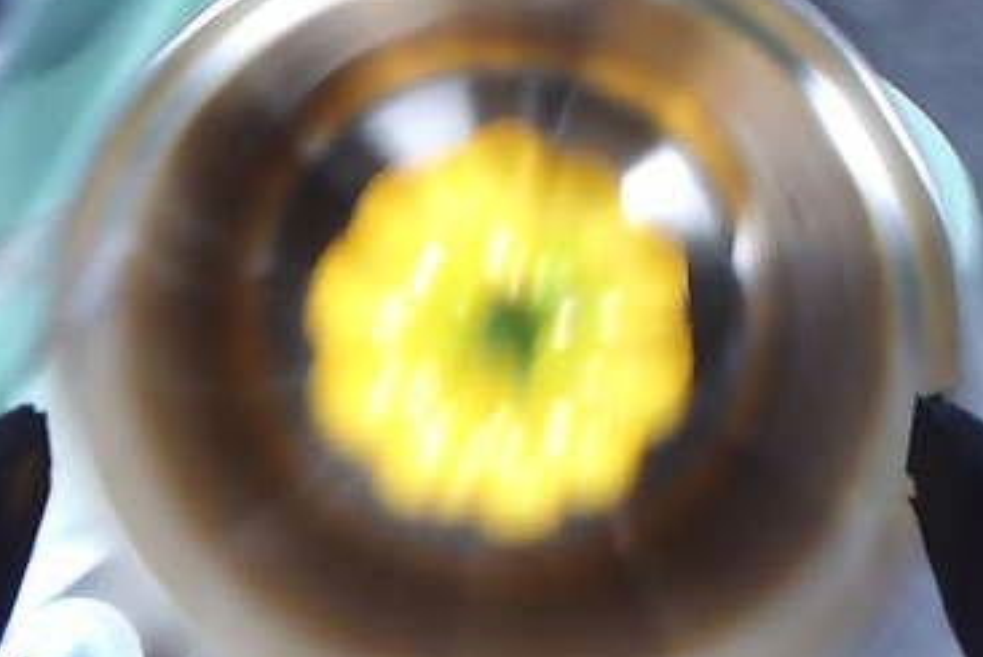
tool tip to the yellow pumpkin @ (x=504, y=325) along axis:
10.0 centimetres
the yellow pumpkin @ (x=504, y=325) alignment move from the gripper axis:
0.4 centimetres right and 4.3 centimetres down
